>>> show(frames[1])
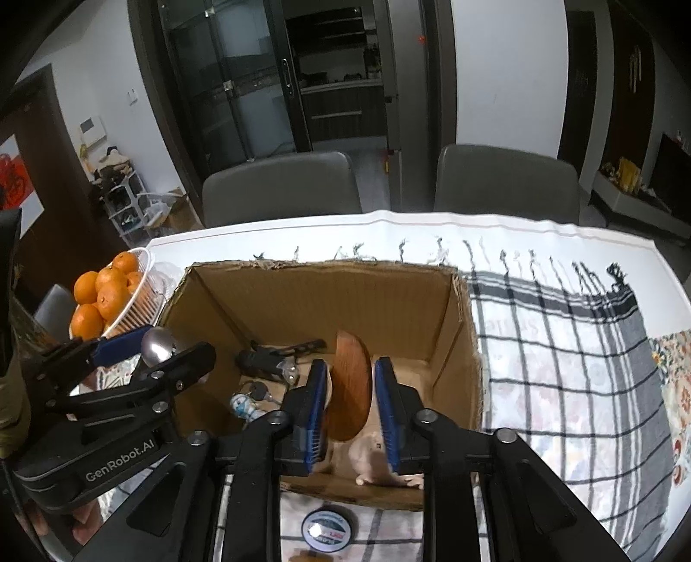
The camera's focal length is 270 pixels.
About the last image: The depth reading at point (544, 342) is 273 mm.
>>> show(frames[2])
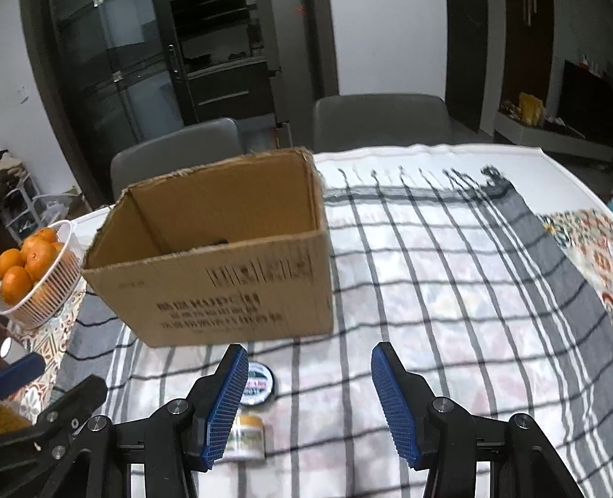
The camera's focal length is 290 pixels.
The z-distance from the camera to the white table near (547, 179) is 507 mm.
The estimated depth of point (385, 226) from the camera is 425 mm.
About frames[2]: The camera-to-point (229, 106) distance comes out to 2941 mm.
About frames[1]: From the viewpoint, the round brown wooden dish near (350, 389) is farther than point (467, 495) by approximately 73 mm.
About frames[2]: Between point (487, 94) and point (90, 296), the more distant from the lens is point (487, 94).
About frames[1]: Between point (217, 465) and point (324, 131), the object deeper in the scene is point (324, 131).
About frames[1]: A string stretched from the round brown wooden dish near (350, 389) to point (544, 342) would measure 296 mm.
